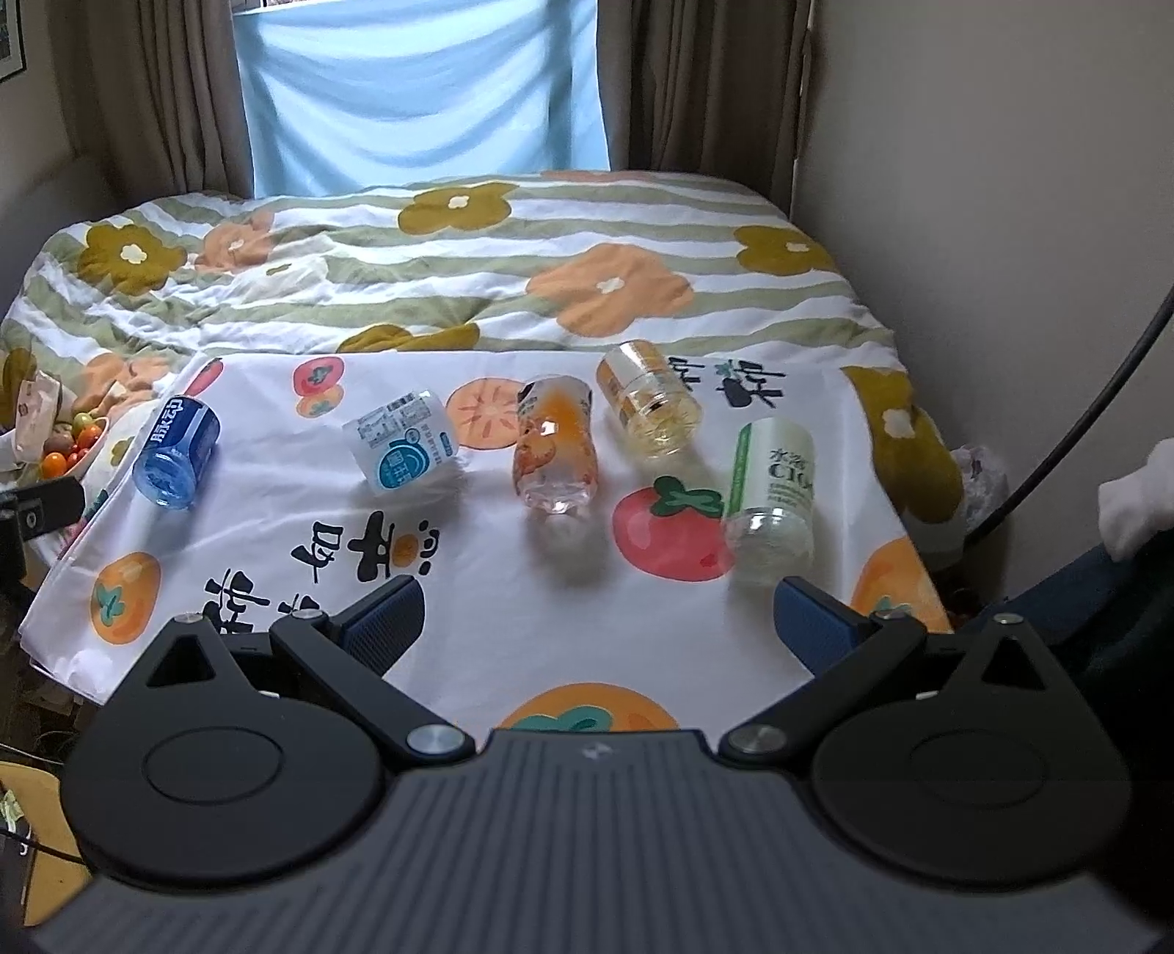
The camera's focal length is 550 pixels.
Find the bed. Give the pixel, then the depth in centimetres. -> (x=513, y=241), 103.5 cm
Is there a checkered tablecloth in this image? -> no
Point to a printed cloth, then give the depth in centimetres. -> (x=513, y=586), 35.8 cm
